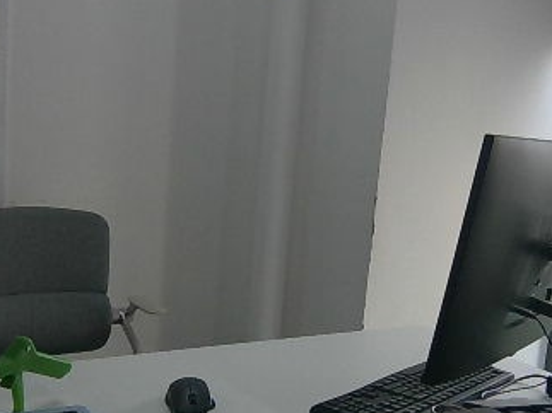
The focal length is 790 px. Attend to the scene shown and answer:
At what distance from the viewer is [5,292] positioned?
2.291 m

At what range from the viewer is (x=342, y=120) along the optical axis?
2534 mm

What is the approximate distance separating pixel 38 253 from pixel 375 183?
1023 millimetres

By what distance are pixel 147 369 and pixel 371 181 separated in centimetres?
121.0

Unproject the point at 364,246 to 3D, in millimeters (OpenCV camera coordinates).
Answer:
(273, 124, 2434)

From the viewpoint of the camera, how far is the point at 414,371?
4.727 feet

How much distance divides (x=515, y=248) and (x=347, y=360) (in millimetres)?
547

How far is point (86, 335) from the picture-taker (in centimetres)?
237.5

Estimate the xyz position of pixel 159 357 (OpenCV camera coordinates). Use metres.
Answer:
(-0.215, 0.279, 1.454)

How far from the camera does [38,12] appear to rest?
2510mm

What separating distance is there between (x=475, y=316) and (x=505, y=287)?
0.087 m

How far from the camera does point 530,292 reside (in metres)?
1.167

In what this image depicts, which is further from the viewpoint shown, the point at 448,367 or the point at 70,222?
the point at 70,222

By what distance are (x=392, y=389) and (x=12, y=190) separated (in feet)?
5.272

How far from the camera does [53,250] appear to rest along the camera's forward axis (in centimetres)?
237.8

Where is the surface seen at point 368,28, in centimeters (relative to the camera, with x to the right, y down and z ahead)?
(28.0, -54.0, 245.3)

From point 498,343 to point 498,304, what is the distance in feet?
0.255

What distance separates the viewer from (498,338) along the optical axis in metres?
1.102

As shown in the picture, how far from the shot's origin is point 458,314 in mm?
962
